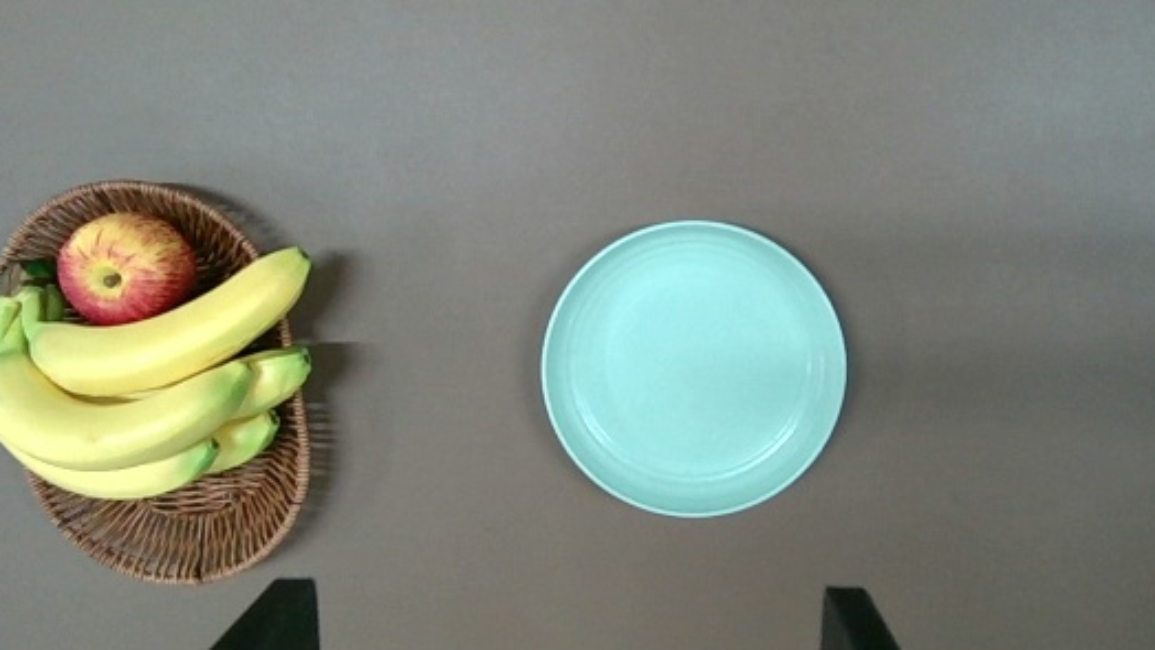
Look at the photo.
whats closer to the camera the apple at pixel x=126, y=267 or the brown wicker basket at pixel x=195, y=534 The apple.
